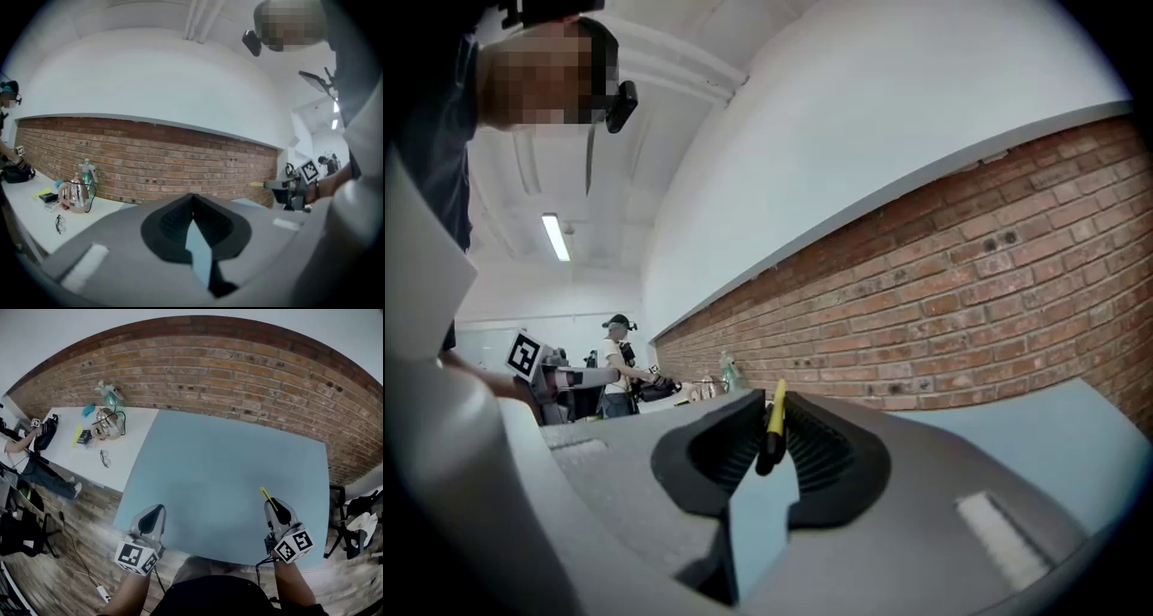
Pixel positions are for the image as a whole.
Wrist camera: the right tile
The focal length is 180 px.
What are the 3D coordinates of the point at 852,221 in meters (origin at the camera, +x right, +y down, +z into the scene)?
(0.262, -0.271, 0.533)

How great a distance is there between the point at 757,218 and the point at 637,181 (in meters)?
2.04

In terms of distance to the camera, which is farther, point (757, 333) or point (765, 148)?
point (757, 333)

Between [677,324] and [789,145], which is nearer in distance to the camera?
[789,145]

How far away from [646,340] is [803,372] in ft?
12.08

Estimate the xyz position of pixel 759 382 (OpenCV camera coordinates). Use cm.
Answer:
(-6.4, 43.0, 97.0)

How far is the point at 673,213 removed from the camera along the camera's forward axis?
5.283ft

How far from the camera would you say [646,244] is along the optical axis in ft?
9.27

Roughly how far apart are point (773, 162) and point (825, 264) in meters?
0.47

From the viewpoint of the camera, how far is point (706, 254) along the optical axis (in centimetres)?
106.7

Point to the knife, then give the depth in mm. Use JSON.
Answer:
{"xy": [776, 407], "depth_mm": 107}

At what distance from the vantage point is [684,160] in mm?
1461

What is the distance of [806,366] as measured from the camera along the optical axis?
2.439 feet

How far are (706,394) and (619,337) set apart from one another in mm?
1169

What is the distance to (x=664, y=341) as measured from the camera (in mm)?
2548

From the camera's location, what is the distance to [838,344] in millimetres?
641

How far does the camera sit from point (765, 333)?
0.92 meters

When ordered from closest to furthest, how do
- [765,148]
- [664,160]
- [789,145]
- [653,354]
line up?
[789,145], [765,148], [664,160], [653,354]
